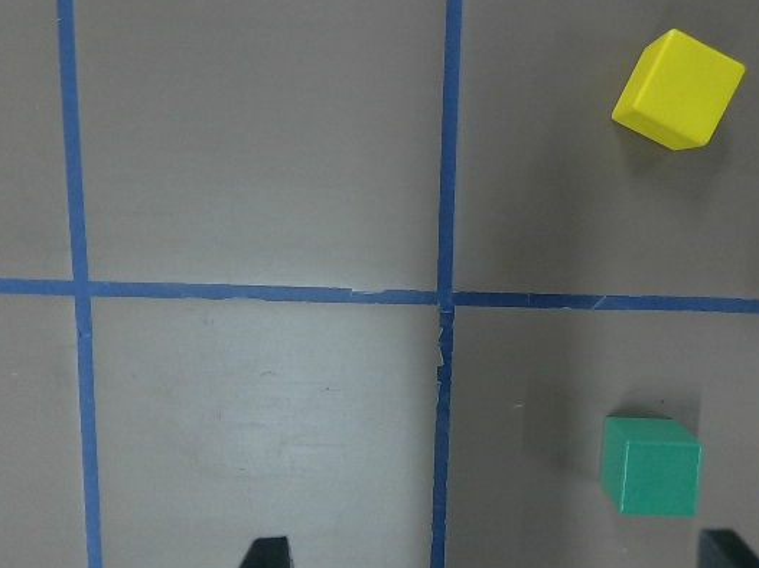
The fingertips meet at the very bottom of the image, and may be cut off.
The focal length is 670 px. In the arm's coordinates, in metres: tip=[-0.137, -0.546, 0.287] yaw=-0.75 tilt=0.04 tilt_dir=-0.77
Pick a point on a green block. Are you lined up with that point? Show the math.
Green block: pixel (652, 457)
Spot straight below the gripper: (443, 343)
Error right in the picture ~ 0.129 m
Error up in the picture ~ -0.068 m
Picture right, in the arm's axes = (cos(yaw), sin(yaw)) = (cos(-0.75), sin(-0.75)) = (0.732, -0.682)
Picture up, in the arm's axes = (-sin(yaw), cos(yaw)) = (0.682, 0.732)
Move = error right * picture right + error up * picture up = 0.129 * (0.732, -0.682) + (-0.068) * (0.682, 0.732) = (0.048, -0.138) m
Target = tip + move = (-0.137, -0.546) + (0.048, -0.138) = (-0.089, -0.684) m
Length of the move = sqrt(0.048**2 + (-0.138)**2) = 0.146 m
Lined up (within 0.02 m)? 0.146 >= 0.02, so no
